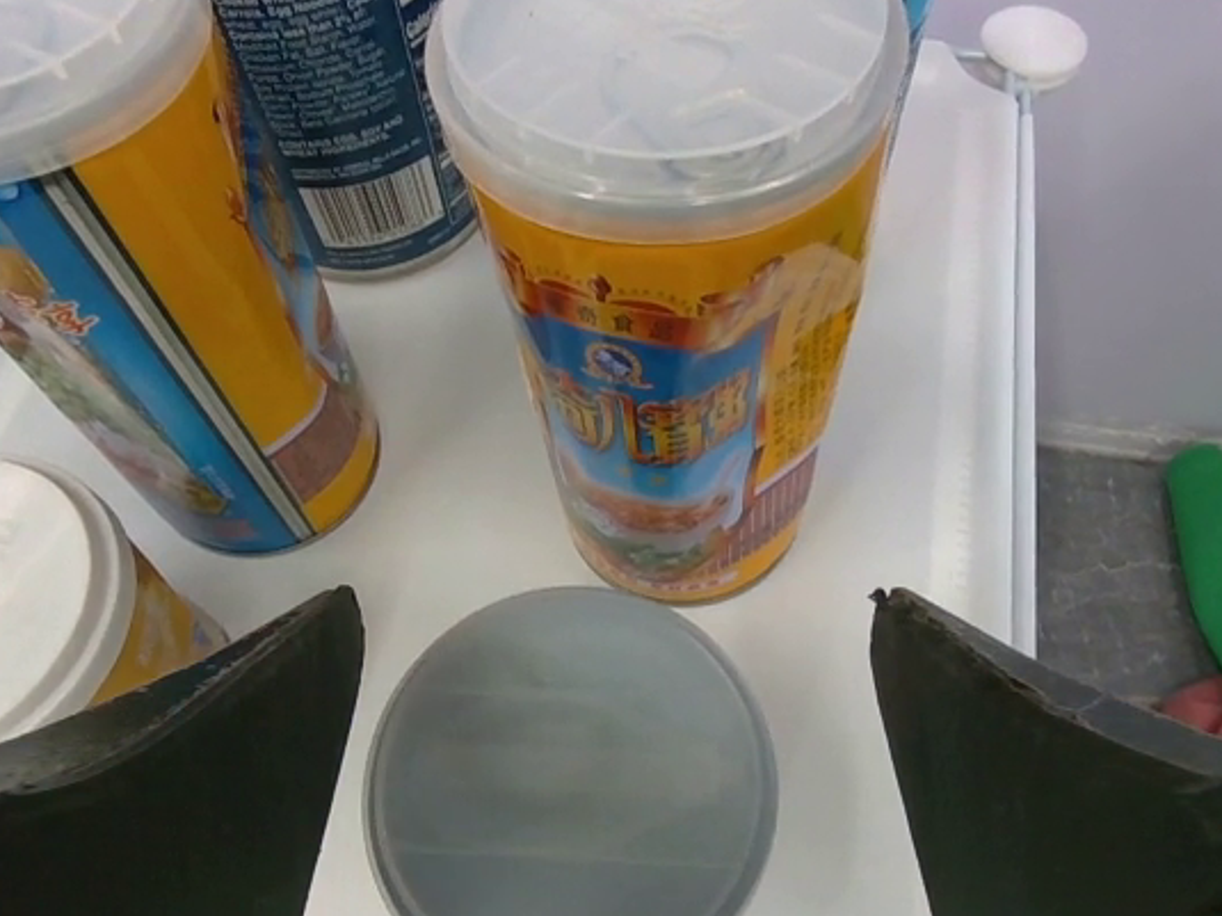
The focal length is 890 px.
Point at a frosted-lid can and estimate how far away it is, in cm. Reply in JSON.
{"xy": [26, 67], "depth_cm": 13.0}
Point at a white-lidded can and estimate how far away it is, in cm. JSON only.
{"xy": [33, 615], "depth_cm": 15.9}
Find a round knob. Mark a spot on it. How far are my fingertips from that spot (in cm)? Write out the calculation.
Where the fingertips would meet: at (612, 617), depth ≈ 14.9 cm
Round knob: at (1038, 44), depth ≈ 30.5 cm
Forward = object depth − fingertip depth = 30.5 − 14.9 = 15.6 cm
Right of the fingertips ≈ 14.5 cm
Down from the fingertips ≈ -18.0 cm
Total distance = √(forward² + right² + down²) = √(15.6² + 14.5² + (-18.0)²) = 27.9 cm
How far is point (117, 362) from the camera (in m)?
0.17
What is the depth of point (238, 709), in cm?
10.5
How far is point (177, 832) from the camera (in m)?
0.09
